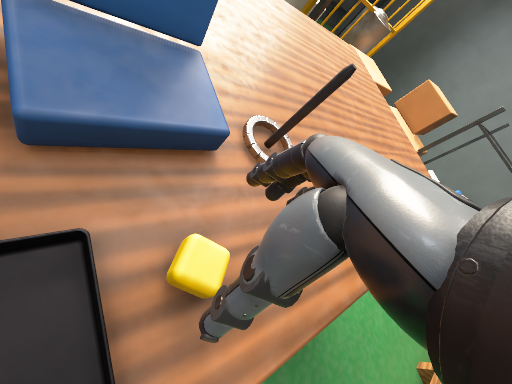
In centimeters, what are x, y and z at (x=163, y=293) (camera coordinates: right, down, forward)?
(-9.5, 10.4, 24.2)

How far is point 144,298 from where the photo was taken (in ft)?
0.757

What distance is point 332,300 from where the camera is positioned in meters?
0.380

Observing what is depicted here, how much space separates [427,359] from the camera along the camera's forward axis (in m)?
1.959

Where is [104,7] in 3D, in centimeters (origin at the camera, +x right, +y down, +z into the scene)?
(-18.0, -21.9, 28.1)

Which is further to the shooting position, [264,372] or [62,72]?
[264,372]

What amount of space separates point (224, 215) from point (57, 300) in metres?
0.188

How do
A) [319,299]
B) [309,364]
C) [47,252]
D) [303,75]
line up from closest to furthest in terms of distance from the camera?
[47,252] → [319,299] → [303,75] → [309,364]

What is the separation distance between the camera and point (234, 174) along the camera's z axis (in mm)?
371

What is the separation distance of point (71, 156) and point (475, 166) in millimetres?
4824

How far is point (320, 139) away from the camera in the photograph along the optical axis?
4.81 inches

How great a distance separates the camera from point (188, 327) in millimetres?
243

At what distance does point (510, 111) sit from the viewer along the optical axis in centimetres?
324.4

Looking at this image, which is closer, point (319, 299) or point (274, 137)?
point (319, 299)

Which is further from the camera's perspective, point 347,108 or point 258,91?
point 347,108

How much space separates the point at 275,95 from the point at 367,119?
1.666 feet

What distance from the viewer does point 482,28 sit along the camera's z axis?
3370 millimetres

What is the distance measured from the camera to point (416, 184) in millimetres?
70

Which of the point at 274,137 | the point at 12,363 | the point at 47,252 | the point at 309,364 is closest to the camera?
the point at 12,363

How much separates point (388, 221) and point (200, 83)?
33.9 cm

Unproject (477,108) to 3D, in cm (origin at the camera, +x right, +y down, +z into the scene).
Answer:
(326.2, -123.0, 348.2)

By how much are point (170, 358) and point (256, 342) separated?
10.0 cm

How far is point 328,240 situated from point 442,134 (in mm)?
4864
